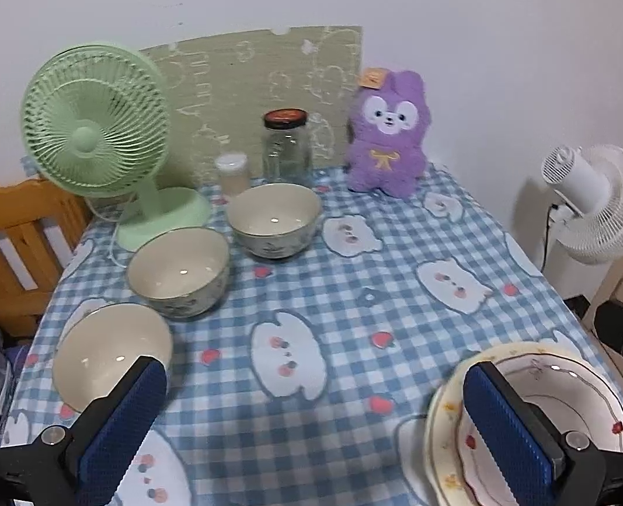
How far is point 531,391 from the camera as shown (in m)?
0.27

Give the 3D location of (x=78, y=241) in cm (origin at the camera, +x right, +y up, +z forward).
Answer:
(-47.9, 2.5, 62.7)

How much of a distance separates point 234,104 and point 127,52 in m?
0.27

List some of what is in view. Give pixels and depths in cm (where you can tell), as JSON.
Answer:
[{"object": "green desk fan", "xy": [96, 135], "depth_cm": 34.8}, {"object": "white floor fan", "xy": [596, 210], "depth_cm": 59.3}, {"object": "purple plush toy", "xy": [386, 135], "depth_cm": 55.0}, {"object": "small jar", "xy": [232, 171], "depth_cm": 57.3}, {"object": "glass jar", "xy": [287, 143]}]

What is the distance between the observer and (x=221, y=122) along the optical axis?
1.944 feet

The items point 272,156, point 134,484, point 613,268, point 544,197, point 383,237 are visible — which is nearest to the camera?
point 134,484

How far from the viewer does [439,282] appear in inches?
17.11

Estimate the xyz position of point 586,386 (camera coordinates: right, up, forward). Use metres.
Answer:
(0.258, -0.124, 0.246)

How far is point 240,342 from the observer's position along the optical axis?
0.38m

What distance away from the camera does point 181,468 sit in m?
0.26

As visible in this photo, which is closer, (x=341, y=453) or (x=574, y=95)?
(x=341, y=453)

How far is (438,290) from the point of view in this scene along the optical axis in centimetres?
42.5

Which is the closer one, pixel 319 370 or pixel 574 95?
pixel 319 370

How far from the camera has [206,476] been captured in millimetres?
259

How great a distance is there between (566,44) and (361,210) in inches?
25.54

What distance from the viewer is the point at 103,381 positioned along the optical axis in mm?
300

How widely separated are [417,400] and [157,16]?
0.65 metres

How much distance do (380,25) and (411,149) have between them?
232 millimetres
